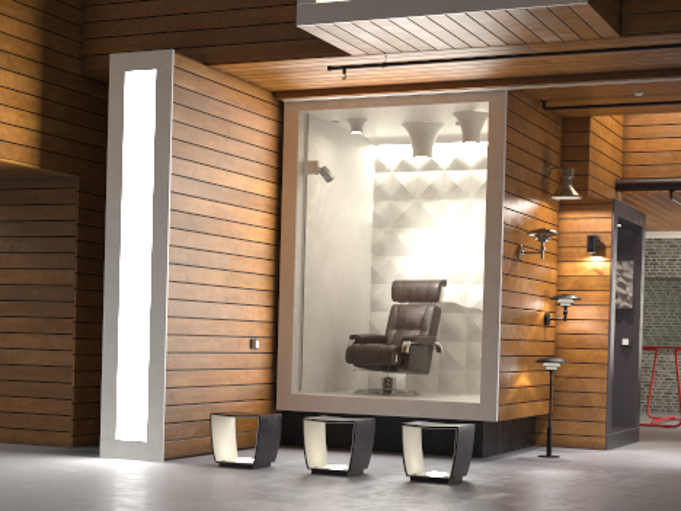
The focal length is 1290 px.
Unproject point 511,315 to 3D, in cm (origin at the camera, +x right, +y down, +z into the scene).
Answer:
(143, 50, 1071)

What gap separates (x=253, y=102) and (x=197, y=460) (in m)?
3.10

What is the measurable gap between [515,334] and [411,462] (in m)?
2.37

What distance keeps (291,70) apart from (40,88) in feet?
6.46

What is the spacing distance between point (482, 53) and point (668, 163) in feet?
13.9

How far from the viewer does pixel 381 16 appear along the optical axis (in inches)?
339

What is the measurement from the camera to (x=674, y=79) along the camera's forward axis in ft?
32.4

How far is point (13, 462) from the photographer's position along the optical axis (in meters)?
9.29

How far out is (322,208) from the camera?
1172 cm

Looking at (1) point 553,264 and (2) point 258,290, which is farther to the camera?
(1) point 553,264

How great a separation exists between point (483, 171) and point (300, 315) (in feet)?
7.85

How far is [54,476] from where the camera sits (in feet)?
27.6

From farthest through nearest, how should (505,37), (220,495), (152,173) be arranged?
(152,173), (505,37), (220,495)

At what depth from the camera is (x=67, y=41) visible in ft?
34.7

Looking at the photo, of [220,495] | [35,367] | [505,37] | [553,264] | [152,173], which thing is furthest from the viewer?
[553,264]

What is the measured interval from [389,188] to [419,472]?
4.42m

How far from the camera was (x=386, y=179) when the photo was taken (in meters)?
12.7

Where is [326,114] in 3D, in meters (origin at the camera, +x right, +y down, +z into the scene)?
(-0.12, -1.23, 11.42)

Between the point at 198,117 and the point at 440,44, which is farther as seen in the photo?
the point at 198,117

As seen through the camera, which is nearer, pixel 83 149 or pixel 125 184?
pixel 125 184

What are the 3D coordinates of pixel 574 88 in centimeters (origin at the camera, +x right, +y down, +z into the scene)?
(192, -136, 1067)

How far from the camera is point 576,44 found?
9133 mm

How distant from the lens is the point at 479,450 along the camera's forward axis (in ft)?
34.7
